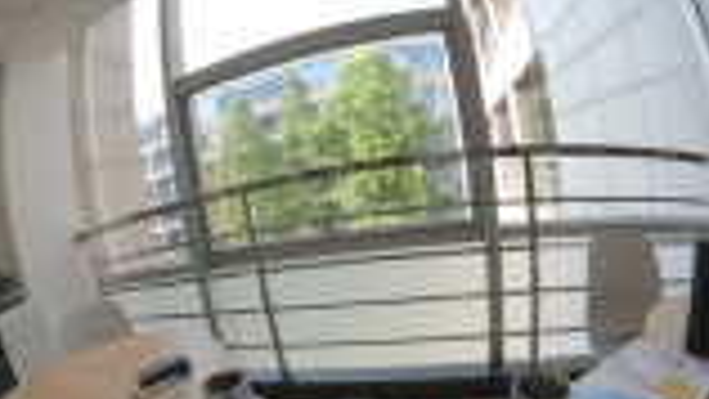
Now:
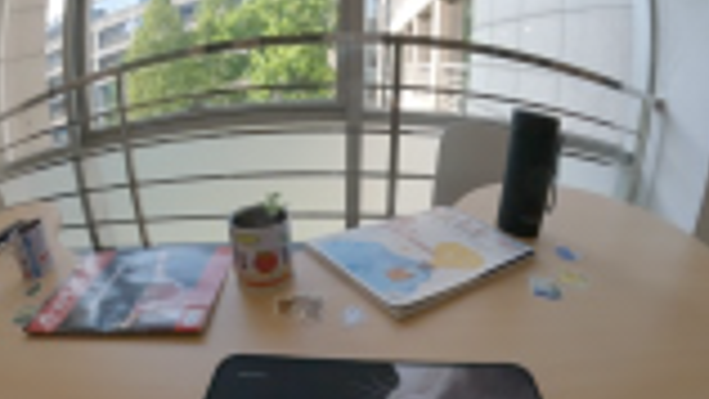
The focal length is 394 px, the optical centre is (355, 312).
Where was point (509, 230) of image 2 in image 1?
[696, 353]
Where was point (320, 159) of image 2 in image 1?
[462, 280]
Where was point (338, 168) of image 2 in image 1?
[480, 288]
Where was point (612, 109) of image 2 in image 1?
[706, 185]
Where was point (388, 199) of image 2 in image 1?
[532, 316]
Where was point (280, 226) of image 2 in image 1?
out of view
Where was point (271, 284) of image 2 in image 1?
out of view
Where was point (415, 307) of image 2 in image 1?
out of view
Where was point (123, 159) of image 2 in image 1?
[256, 282]
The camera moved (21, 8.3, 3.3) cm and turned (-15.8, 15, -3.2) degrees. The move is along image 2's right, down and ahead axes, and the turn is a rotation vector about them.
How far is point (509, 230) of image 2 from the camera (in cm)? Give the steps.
Match in image 1: (696, 353)
Lens distortion: too large to triangulate
Depth by eye ≈ 61.0 cm
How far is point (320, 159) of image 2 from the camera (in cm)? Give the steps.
Match in image 1: (462, 280)
Lens distortion: too large to triangulate
Depth by eye ≈ 169.9 cm
